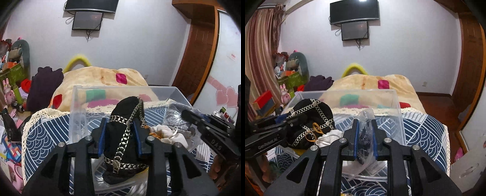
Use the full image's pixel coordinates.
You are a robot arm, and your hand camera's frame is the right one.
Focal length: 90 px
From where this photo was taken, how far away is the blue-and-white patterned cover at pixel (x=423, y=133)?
15.7 centimetres
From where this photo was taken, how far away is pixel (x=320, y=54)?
134.4 centimetres
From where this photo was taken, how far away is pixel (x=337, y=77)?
157.6 centimetres
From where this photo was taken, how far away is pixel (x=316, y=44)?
123.9 centimetres
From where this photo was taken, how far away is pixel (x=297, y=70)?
130.3 centimetres
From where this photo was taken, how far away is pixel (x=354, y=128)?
9.5 centimetres
